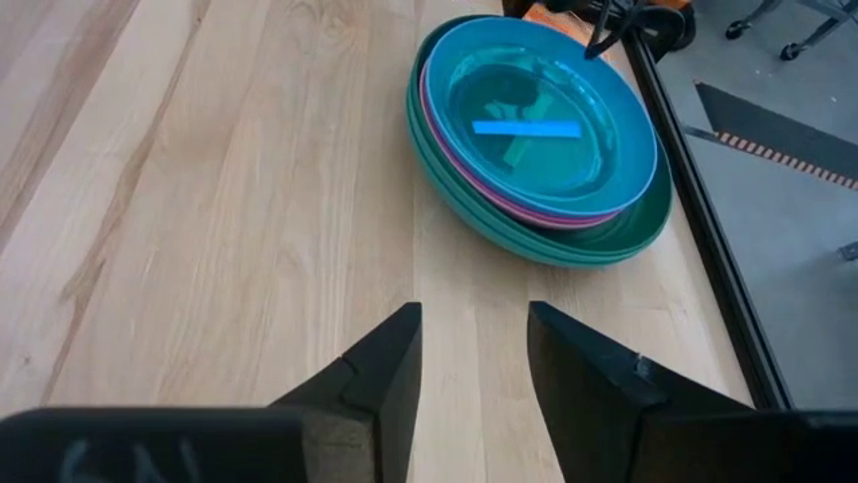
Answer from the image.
the blue plate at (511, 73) L/R of the jaws ... right
the blue plate along-axis offset from the gripper tips ... 29.6 cm
vertical error from the gripper axis to the blue plate, wrist view ... 6.2 cm up
